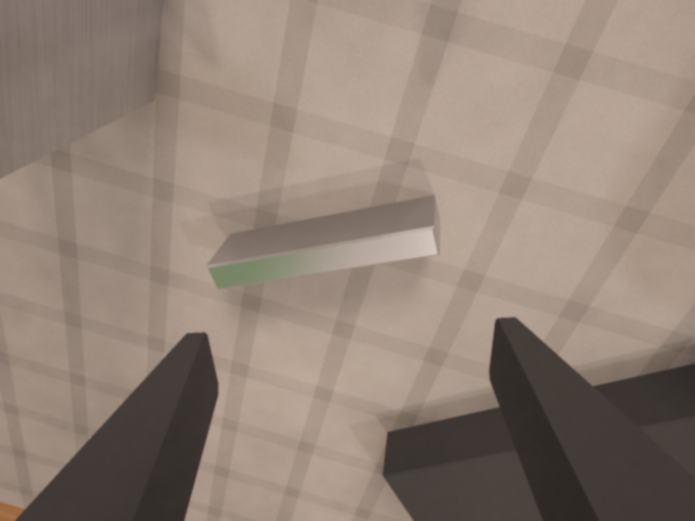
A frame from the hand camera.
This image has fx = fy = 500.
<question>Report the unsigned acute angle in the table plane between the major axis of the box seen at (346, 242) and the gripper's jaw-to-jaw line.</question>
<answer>~13 deg</answer>
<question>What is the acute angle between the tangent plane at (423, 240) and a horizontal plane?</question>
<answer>~0 deg</answer>
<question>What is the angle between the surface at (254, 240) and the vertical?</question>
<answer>~0 deg</answer>
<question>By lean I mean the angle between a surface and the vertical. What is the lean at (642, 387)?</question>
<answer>~0 deg</answer>
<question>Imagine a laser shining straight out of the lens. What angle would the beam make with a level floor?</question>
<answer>~58 deg</answer>
